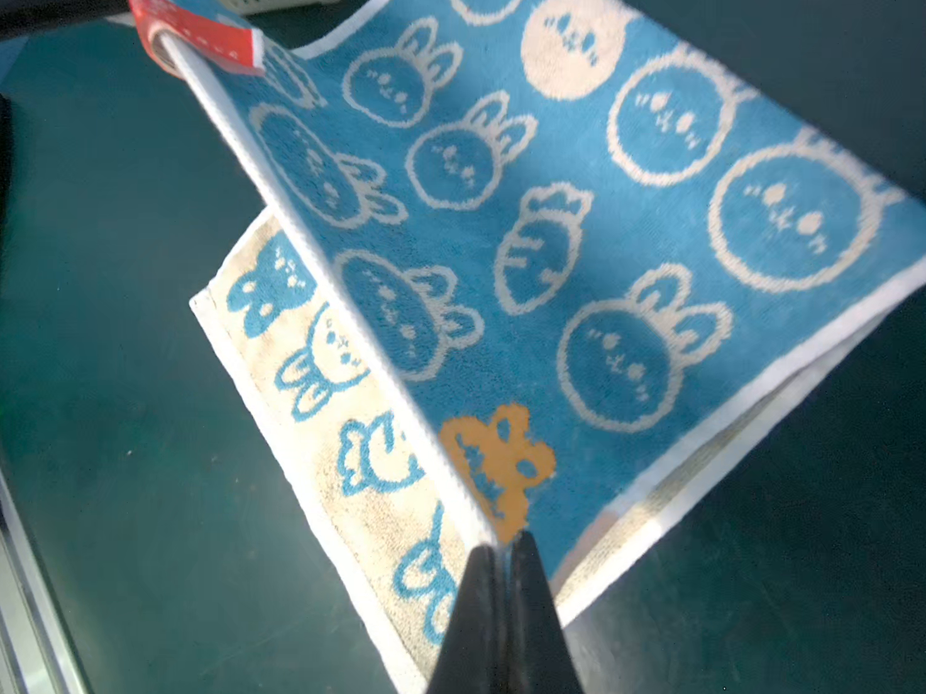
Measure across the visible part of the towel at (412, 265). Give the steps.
Real span ≈ 28.4 cm
Edges: (225, 366), (747, 85)
Span in pixels = sqrt((747 - 225)^2 + (366 - 85)^2) = 593 px
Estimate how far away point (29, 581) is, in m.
0.272
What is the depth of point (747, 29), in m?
0.180
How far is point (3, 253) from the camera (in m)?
0.361
